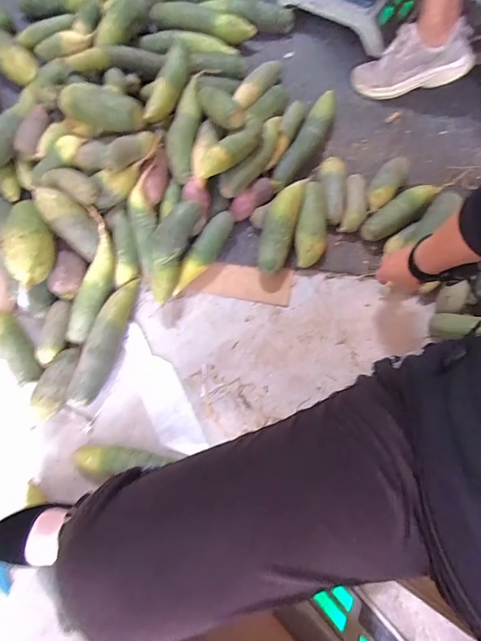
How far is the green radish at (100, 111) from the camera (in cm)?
67.9
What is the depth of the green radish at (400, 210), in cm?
73.0
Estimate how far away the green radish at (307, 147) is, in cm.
78.6
